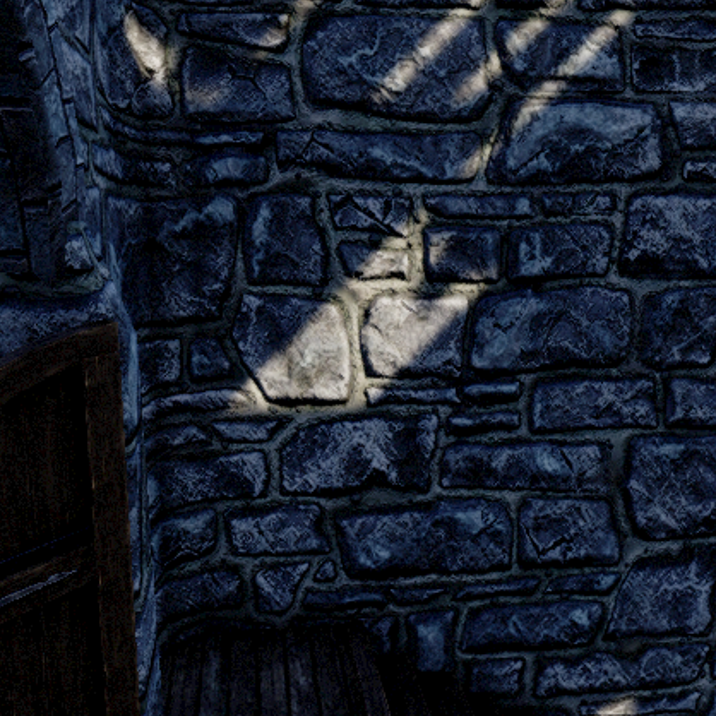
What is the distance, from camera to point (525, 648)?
4623mm

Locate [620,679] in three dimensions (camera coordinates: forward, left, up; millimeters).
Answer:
(4856, -1984, -2456)

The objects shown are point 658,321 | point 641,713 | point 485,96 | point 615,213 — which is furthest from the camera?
point 641,713

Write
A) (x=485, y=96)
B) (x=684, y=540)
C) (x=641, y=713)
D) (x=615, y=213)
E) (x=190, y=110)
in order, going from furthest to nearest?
(x=641, y=713) → (x=684, y=540) → (x=615, y=213) → (x=485, y=96) → (x=190, y=110)

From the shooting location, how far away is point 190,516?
3.80m

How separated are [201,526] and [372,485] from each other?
48.9 inches

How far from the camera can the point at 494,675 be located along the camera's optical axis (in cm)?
464

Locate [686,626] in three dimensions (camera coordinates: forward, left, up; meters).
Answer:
(4.85, -2.47, -2.02)

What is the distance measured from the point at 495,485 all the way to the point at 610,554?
1.08m

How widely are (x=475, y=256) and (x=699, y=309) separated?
1.67 meters

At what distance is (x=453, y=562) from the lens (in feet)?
14.2

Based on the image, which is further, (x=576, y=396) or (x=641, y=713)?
(x=641, y=713)

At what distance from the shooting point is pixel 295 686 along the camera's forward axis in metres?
3.73

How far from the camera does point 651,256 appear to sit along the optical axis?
404cm

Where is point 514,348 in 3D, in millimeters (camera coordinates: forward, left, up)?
(4007, -1058, 86)

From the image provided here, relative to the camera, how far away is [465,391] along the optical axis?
4.01 metres

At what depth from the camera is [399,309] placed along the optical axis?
12.4 feet

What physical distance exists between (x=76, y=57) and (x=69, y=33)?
106mm

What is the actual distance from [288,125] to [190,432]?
213 centimetres

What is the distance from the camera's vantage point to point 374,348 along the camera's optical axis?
3810mm

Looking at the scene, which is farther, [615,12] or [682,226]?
[682,226]

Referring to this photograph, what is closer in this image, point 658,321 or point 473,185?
point 473,185

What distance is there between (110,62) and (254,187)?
1.09 metres
